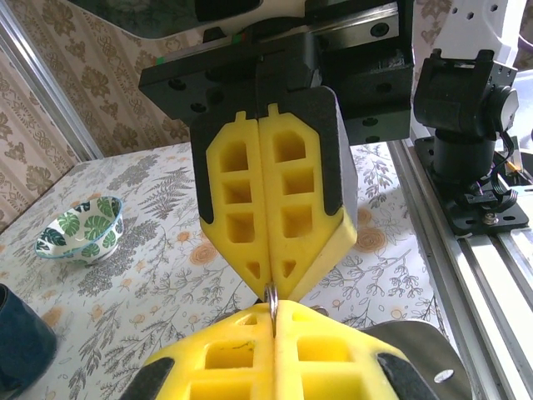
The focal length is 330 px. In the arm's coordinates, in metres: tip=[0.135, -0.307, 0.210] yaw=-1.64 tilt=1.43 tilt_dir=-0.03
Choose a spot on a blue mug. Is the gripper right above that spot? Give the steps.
Blue mug: at (28, 343)
Where the gripper would land: below the image
Error right in the image ≈ -0.289 m
Error up in the image ≈ 0.124 m
Image right, in the arm's axes = (cos(yaw), sin(yaw)) = (cos(-1.64), sin(-1.64)) = (-0.069, -0.998)
Image up, in the arm's axes = (-sin(yaw), cos(yaw)) = (0.998, -0.069)
Move = error right · image right + error up · image up = -0.289 · (-0.069, -0.998) + 0.124 · (0.998, -0.069) = (0.144, 0.280) m
Target = tip + move = (0.135, -0.307) + (0.144, 0.280) = (0.279, -0.027) m
Length of the move = √(0.144² + 0.280²) = 0.315 m
Lined up (within 0.02 m)? 0.315 ≥ 0.02, so no
